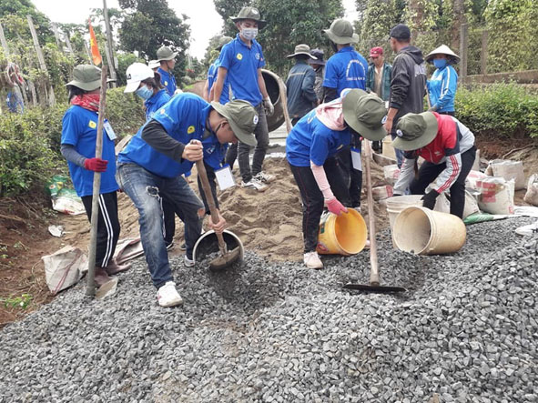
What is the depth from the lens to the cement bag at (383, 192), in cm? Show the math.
Edge pixels: (372, 194), (392, 190)
Actual size across the view ≈ 25.5 cm
Size in pixels = √((392 − 372)² + (194 − 190)²) = 20 px
Focal length ≈ 400 px
Distance = focal length × actual size ÷ size in pixels = 400 × 25.5 ÷ 20 = 510.0 cm
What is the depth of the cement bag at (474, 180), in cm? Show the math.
Edge pixels: (480, 171), (470, 188)
Actual size across the view ≈ 22.4 cm
Size in pixels = √((480 − 470)² + (188 − 171)²) = 20 px
Distance = focal length × actual size ÷ size in pixels = 400 × 22.4 ÷ 20 = 448.0 cm
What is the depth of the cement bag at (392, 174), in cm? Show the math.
Edge pixels: (391, 164), (391, 184)
Actual size across the view ≈ 26.5 cm
Size in pixels = 184 − 164 = 20 px
Distance = focal length × actual size ÷ size in pixels = 400 × 26.5 ÷ 20 = 530.0 cm
